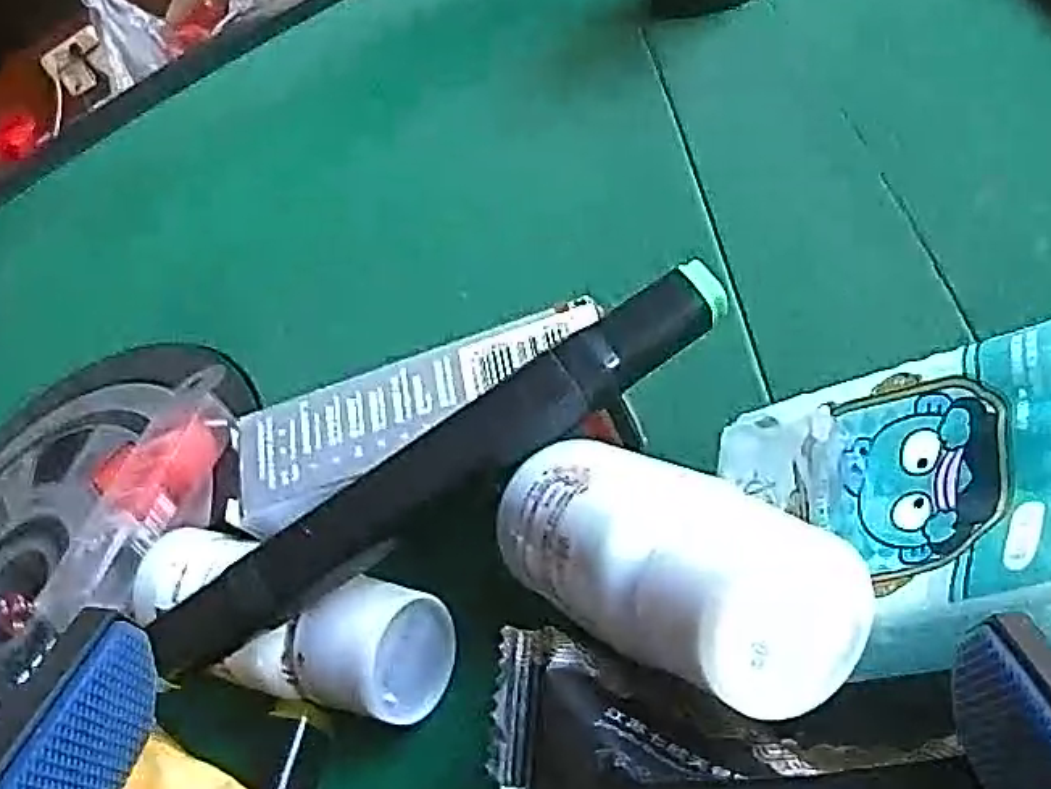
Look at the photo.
Which way should a wrist camera swing, right or left, to re-center its view from the white bottle seen at <681, 570> to the teal tissue pack? right
If I want to set a napkin beside the white bottle seen at <681, 570> on the side away from the teal tissue pack, which side of the white bottle seen at <681, 570> is that in the image, left or right? left
